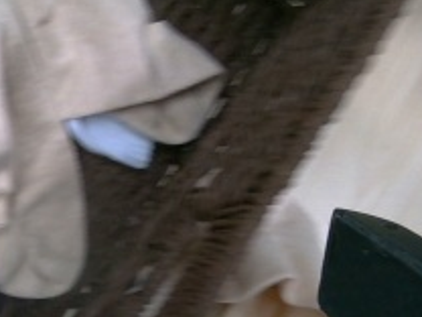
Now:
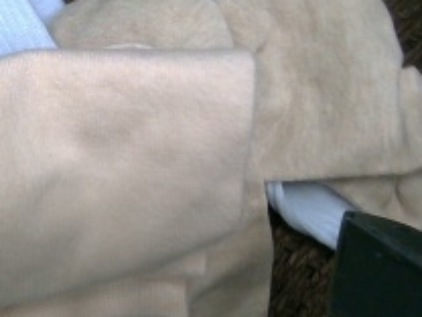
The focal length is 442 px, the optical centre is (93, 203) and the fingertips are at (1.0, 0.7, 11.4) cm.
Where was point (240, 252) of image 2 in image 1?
[53, 175]
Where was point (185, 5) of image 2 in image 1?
out of view
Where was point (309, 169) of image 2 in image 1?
[92, 106]
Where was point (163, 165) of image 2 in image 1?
out of view
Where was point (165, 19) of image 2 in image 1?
out of view
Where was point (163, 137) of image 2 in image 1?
out of view
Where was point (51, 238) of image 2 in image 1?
out of view
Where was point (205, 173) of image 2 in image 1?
out of view
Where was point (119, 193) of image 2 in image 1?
out of view
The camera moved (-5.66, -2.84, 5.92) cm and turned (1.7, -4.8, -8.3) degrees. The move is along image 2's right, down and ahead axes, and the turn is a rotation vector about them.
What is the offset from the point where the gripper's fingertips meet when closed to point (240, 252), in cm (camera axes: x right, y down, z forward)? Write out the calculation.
Same point in image 1: (53, 175)
Lens distortion: small
Corrected for the turn = (53, 175) rotated by (-1.7, 4.8, 8.3) degrees = (94, 185)
Parallax in x = 94 - 240 = -146 px
Pixels from centre = 94 - 93 = 1 px
Depth = (focal length * move right - pixels from centre * move ahead) / parallax = (442 * (-5.66) - 1 * 5.92) / (-146) = (-2501.72 - 5.92) / (-146) = -2507.64 / (-146) = 17.2 cm
Right of the camera = (x - centre x) * depth / focal length = (240 - 93) * 17.2 / 442 = 5.7 cm
Down from the camera = (y - centre y) * depth / focal length = (252 - 203) * 17.2 / 442 = 1.9 cm
From the fingertips = (right, down, depth) - fingertips = (5.7, 1.9, 17.2) - (1.0, 0.7, 11.4) = (4.7, 1.2, 5.8) cm
Would closing now pinch that exact spot? no
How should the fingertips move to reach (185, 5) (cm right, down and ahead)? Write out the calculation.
Same point in image 1: out of view, so can't triangulate
Estimated depth: about 15.5 cm
Right of the camera = (x - centre x) * depth / focal length = (185 - 93) * 15.5 / 442 = 3.2 cm
Down from the camera = (y - centre y) * depth / focal length = (5 - 203) * 15.5 / 442 = -6.9 cm
From the fingertips = (right, down, depth) - fingertips = (3.2, -6.9, 15.5) - (1.0, 0.7, 11.4) = (2.2, -7.6, 4.1) cm
Would closing now pinch that exact spot? no
